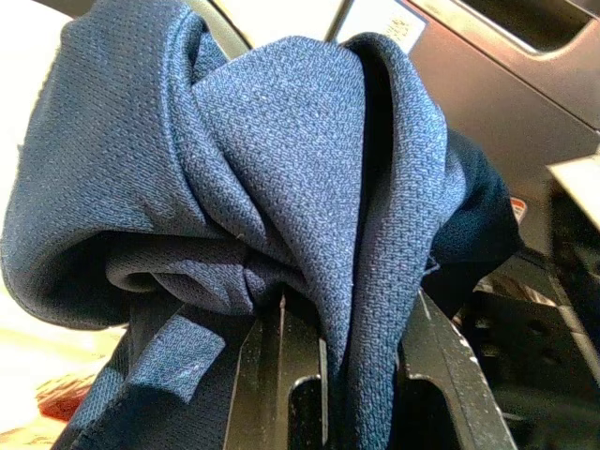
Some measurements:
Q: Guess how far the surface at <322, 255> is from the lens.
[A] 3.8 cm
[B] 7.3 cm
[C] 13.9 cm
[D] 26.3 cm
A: B
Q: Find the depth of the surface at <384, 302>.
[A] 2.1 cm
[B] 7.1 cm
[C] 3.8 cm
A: B
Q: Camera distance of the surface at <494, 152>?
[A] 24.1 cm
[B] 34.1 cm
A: A
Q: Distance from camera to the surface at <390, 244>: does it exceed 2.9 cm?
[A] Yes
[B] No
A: A
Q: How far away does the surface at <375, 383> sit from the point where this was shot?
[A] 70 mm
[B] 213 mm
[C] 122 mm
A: A
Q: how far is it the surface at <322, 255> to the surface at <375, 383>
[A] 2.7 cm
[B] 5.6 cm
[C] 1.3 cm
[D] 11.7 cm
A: A
